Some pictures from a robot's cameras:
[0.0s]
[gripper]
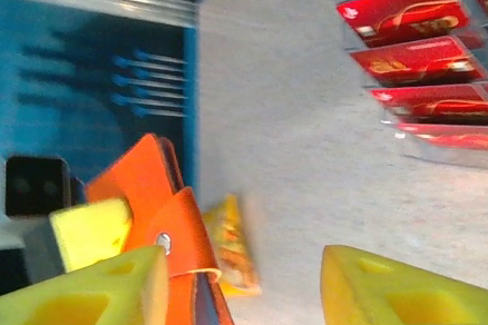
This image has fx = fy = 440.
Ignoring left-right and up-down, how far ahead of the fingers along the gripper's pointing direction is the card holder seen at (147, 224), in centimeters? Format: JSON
{"value_cm": 8.8}

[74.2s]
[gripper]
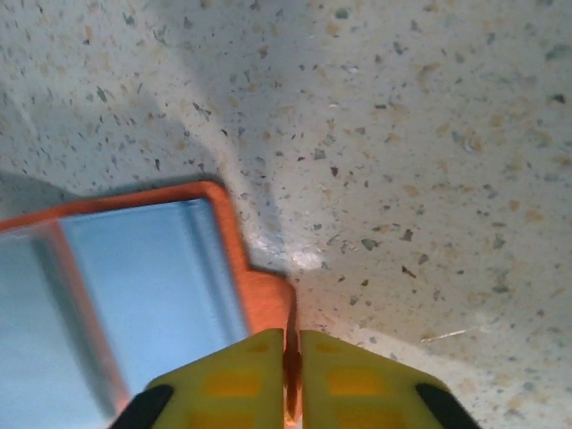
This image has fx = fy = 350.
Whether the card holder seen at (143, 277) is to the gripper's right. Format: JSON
{"value": false}

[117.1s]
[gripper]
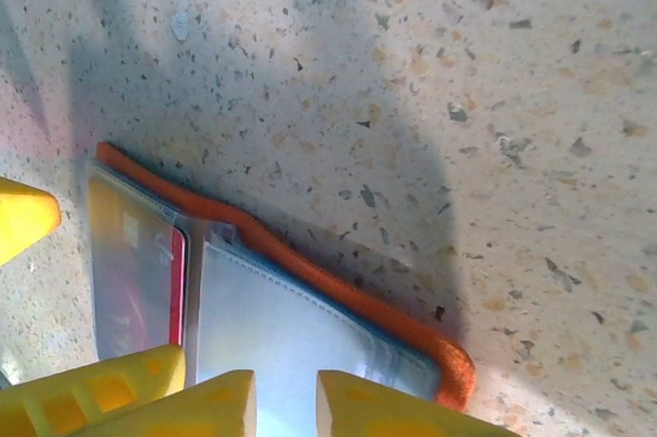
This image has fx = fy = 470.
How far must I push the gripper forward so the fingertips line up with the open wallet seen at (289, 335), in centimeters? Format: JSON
{"value_cm": 2.9}

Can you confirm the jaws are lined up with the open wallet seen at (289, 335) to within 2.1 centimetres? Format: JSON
{"value": true}

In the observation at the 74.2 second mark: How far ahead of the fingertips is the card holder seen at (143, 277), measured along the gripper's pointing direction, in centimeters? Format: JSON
{"value_cm": 3.3}

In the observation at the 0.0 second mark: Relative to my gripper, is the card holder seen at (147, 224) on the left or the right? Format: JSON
{"value": "left"}

